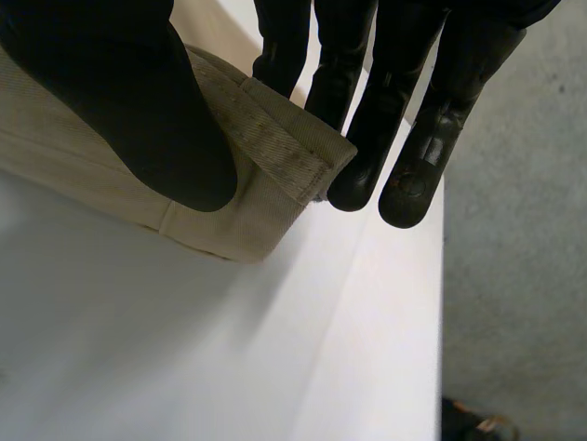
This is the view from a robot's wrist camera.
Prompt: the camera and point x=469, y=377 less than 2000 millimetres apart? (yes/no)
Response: Yes

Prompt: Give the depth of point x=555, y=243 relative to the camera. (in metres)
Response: 0.691 metres

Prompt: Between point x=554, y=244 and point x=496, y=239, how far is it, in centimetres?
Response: 9.9 centimetres

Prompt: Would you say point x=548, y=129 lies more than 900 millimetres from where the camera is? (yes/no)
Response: No

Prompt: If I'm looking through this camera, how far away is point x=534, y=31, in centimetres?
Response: 54.0 centimetres

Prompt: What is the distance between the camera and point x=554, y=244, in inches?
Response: 27.3 inches

